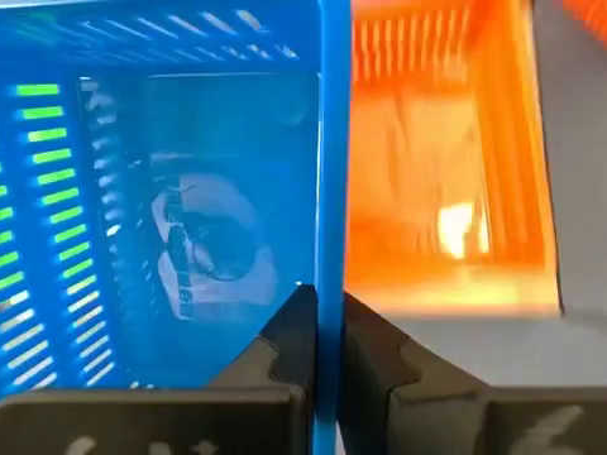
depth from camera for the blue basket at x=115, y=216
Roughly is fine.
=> The camera is 18 centimeters from the blue basket at x=115, y=216.
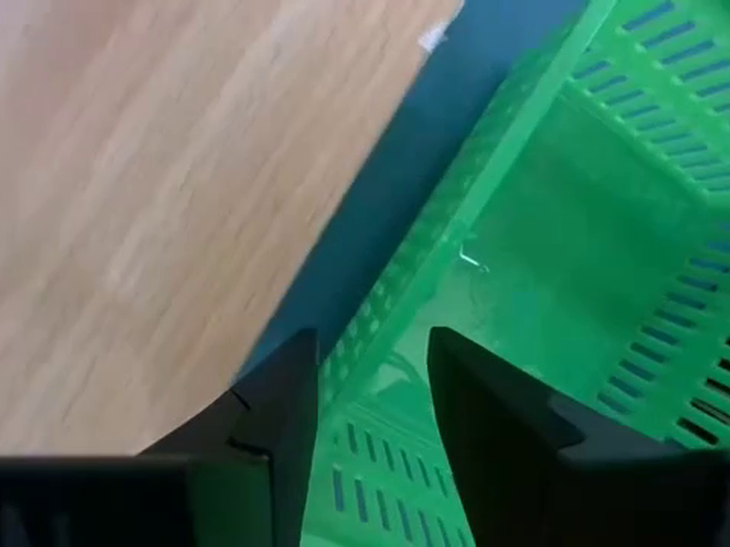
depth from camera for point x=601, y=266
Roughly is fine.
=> The camera is 17 centimeters from point x=601, y=266.
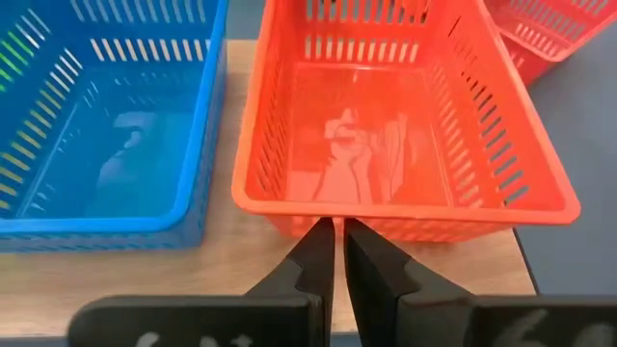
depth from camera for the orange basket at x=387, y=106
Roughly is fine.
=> The camera is 20 centimeters from the orange basket at x=387, y=106.
